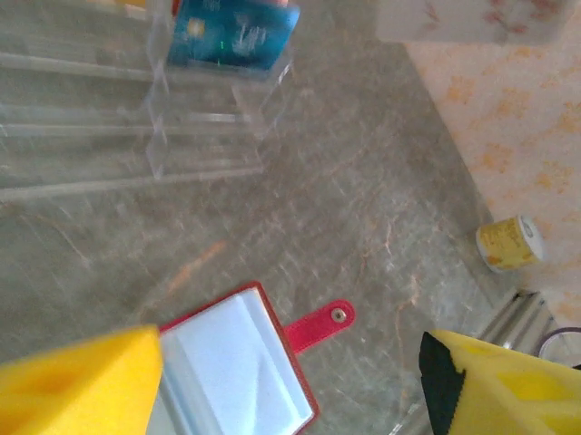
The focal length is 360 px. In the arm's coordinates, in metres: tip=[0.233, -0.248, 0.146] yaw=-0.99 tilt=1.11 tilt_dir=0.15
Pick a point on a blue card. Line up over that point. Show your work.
Blue card: pixel (245, 33)
Going straight down, the gripper lands at: (127, 380)
Offset right in the picture ≈ 0.009 m
Offset up in the picture ≈ 0.207 m
Picture right, in the arm's axes = (cos(yaw), sin(yaw)) = (cos(-0.99), sin(-0.99)) = (0.549, -0.836)
Picture up, in the arm's axes = (-sin(yaw), cos(yaw)) = (0.836, 0.549)
Move = offset right × picture right + offset up × picture up = 0.009 × (0.549, -0.836) + 0.207 × (0.836, 0.549) = (0.178, 0.106) m
Goal = tip + move = (0.233, -0.248) + (0.178, 0.106) = (0.411, -0.142) m
Distance to move = √(0.178² + 0.106²) = 0.207 m
Lined up before the move (within 0.02 m)? 0.207 ≥ 0.02, so no
